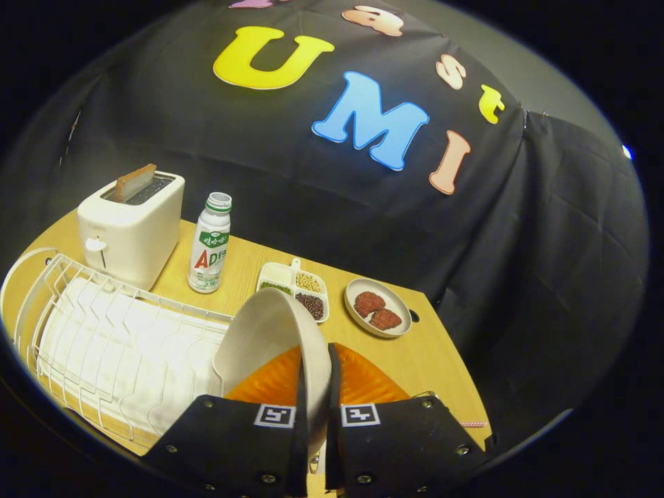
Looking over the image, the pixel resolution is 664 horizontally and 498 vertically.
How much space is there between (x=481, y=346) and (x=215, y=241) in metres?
1.096

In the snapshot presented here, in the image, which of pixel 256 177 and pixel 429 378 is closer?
pixel 429 378

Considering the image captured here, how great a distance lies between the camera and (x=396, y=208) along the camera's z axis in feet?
2.632

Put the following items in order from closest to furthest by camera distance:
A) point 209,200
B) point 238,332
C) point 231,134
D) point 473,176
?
point 238,332 < point 209,200 < point 231,134 < point 473,176

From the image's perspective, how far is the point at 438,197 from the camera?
0.836m

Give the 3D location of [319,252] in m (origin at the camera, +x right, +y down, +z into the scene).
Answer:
(-0.043, 0.012, 0.800)

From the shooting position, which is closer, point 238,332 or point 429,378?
point 238,332

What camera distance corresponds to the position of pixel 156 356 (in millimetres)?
194

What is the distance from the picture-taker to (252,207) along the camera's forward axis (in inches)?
25.79

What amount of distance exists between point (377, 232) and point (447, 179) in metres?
0.405

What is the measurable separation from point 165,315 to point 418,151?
2.943ft

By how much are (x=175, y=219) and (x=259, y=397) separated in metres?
0.391

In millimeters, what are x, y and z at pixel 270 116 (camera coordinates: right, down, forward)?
(-171, -440, 528)

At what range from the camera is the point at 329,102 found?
552mm

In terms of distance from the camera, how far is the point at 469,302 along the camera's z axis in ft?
2.925

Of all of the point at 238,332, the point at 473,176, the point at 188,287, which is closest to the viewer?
the point at 238,332

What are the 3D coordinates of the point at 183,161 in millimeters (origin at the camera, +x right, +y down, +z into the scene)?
(-424, -299, 508)

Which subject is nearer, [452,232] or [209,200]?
[209,200]

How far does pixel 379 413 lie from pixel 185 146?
73.4cm

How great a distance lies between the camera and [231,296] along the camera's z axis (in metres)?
0.365

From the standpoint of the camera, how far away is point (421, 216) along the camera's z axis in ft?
2.795

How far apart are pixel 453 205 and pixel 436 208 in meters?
0.103

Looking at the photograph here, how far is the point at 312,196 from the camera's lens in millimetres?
694
